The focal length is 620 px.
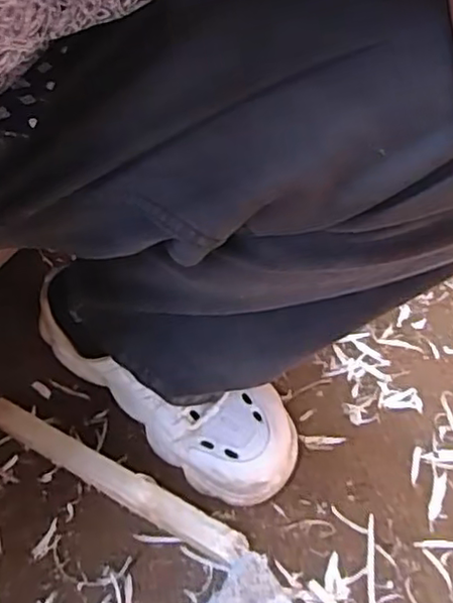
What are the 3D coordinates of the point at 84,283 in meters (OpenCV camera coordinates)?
(-0.129, -0.017, 0.548)

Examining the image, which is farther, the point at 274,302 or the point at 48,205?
the point at 274,302

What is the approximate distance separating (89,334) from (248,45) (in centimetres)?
34.1

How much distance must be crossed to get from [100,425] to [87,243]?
30.5 centimetres

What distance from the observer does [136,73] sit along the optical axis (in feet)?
1.030

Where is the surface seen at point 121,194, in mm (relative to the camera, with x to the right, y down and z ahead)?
(-58, -59, 330)

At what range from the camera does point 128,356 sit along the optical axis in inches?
21.20

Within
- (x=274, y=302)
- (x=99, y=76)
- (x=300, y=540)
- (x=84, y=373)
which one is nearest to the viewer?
(x=99, y=76)

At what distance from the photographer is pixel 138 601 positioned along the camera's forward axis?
54.1 cm

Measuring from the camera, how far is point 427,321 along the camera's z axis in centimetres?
68.0

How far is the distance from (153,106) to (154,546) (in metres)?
0.387

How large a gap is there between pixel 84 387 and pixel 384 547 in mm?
293

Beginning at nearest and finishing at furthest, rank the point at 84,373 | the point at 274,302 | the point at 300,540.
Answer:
the point at 274,302 → the point at 300,540 → the point at 84,373

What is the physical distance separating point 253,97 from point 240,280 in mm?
140

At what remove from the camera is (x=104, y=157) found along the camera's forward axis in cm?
32.5

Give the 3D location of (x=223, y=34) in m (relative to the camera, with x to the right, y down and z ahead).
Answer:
(-0.001, -0.132, 0.292)

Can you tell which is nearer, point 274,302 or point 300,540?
point 274,302

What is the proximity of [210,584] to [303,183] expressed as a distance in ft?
1.213

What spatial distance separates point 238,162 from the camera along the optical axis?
0.300 metres

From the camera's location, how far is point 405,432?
0.615 meters

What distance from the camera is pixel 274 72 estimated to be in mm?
285

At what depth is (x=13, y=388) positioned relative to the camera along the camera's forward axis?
646mm

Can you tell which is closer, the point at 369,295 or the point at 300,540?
the point at 369,295
